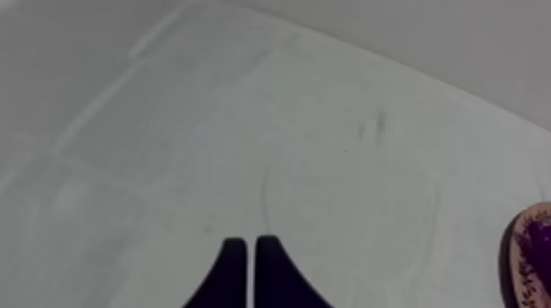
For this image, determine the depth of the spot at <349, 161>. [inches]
18.2
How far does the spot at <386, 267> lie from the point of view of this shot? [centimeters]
37.2
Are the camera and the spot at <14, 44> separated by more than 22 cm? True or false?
true
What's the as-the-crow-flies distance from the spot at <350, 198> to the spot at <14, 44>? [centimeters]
41.7
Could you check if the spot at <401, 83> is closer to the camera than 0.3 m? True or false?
false
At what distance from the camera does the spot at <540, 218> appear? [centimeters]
45.9
